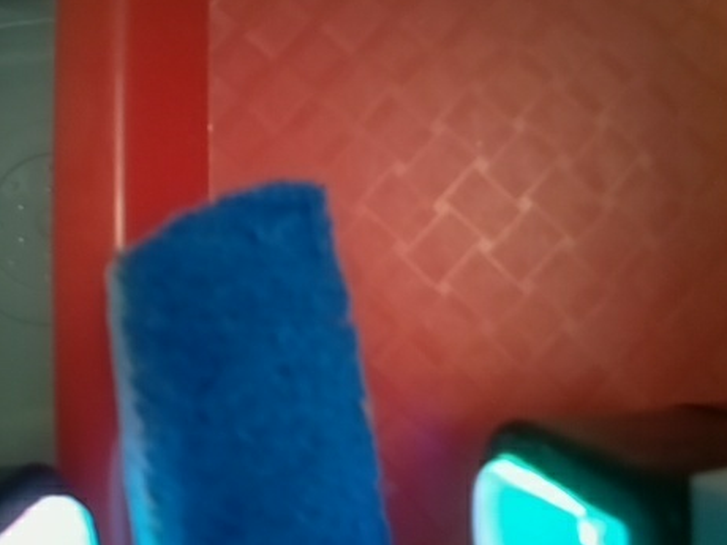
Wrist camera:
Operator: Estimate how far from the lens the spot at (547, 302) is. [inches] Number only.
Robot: 3.0
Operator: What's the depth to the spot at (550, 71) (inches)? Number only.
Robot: 3.1
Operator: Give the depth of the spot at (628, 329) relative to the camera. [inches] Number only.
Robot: 3.0
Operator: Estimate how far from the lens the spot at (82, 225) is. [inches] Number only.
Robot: 2.3
